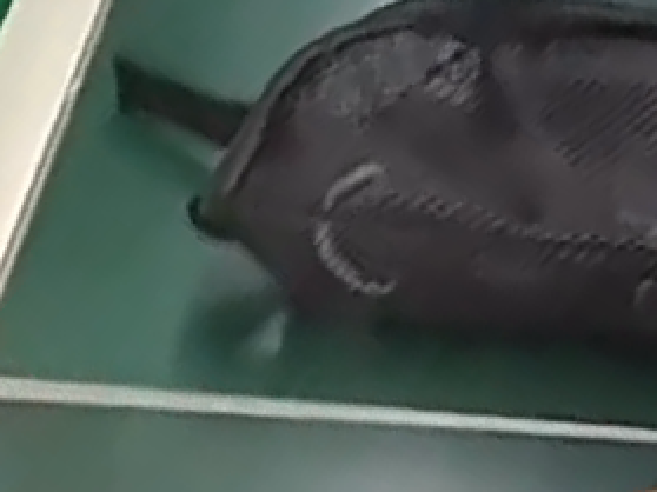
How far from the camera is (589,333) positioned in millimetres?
537

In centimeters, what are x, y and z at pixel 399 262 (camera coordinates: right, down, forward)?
(2.5, 0.6, 53.9)

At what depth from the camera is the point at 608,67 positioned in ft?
1.784

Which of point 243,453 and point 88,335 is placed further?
point 88,335

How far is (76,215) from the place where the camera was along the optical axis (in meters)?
0.652

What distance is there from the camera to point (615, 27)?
543 mm

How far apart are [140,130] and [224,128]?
0.046 m

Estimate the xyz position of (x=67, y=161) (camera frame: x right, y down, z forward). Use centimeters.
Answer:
(-10.9, -3.5, 66.4)

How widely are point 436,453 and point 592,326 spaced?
71 millimetres

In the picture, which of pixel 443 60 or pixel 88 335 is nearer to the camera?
pixel 443 60

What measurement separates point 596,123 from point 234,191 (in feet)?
0.431

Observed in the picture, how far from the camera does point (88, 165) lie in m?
0.662

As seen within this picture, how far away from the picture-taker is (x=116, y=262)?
2.081 ft

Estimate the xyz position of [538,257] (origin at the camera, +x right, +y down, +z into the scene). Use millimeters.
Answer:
(72, 4, 521)

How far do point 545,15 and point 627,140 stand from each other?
5.4 cm

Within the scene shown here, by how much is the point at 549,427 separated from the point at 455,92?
0.125m

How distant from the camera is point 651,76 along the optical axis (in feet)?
1.774

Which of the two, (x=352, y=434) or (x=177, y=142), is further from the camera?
(x=177, y=142)

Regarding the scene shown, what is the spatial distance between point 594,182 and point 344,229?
0.293ft

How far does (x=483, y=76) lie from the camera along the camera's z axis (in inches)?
21.79

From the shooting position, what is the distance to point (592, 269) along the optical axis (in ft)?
1.698
